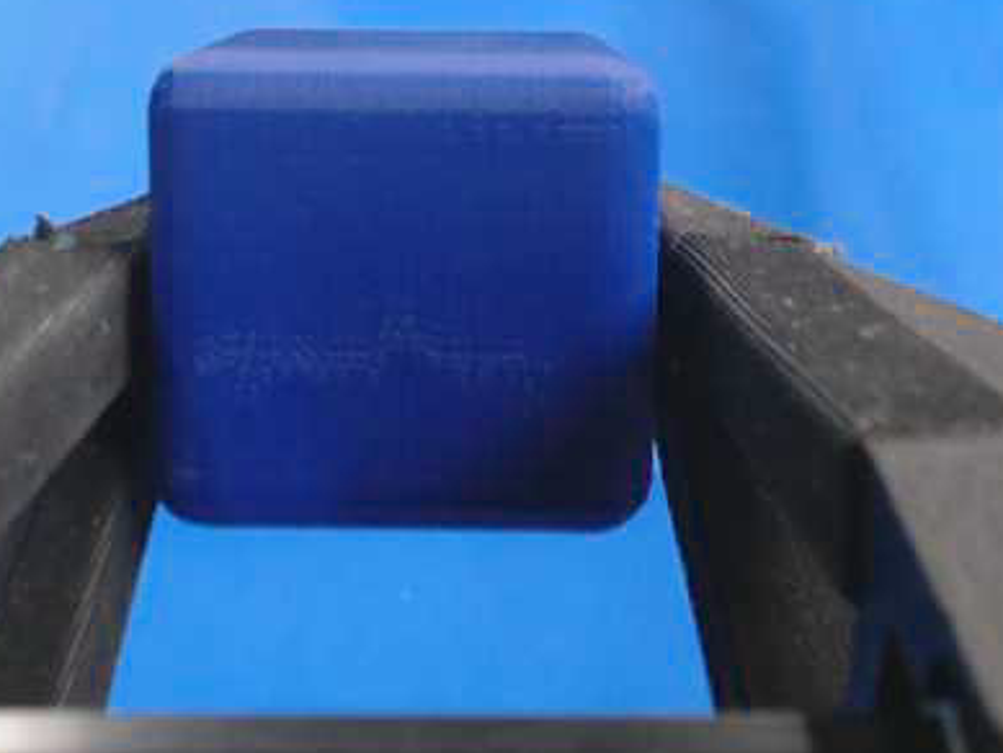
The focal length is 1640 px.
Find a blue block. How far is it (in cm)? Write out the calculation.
Pixel: (400, 282)
Endpoints: (150, 281), (656, 281)
Size in pixels = 656 - 150 = 506 px
True size ≈ 4.2 cm
Distance from the camera = focal length × true size / size in pixels = 1640 × 4.2 / 506 = 13.6 cm
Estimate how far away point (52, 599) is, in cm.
13.0
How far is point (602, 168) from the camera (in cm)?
13.4
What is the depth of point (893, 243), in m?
0.50
